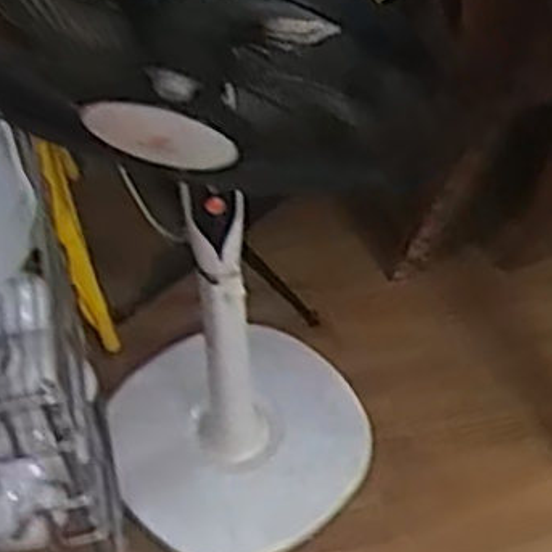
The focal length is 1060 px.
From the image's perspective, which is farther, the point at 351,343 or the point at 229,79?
the point at 351,343

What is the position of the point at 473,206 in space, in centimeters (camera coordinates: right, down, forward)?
(33.8, -11.8, 179.8)

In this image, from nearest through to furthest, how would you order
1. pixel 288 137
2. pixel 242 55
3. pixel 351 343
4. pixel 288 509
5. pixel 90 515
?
pixel 242 55 < pixel 288 137 < pixel 90 515 < pixel 288 509 < pixel 351 343

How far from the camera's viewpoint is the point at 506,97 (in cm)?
167.8

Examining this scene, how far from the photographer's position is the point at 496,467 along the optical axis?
161.1 centimetres

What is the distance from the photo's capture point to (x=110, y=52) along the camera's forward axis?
0.879 meters

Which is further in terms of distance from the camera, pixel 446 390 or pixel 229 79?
pixel 446 390

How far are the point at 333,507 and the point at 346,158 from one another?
62.9 cm

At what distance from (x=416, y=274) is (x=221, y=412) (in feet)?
1.444

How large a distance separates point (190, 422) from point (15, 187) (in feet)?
2.125

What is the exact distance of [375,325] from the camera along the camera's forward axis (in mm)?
1737

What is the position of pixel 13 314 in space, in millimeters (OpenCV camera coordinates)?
(-313, 47, 1294)

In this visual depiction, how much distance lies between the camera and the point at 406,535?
1540mm

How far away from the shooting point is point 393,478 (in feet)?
5.277

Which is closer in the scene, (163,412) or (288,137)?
(288,137)

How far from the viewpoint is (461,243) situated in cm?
183.7

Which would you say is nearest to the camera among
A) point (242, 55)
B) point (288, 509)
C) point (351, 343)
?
point (242, 55)

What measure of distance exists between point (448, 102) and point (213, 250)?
57.6 centimetres

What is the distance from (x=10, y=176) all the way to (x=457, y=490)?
0.865 m

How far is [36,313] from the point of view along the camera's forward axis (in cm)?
139.8

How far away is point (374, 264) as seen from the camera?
1.782m

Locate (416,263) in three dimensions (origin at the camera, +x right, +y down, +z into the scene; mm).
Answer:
(241, -22, 1815)

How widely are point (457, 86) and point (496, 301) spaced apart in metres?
0.415
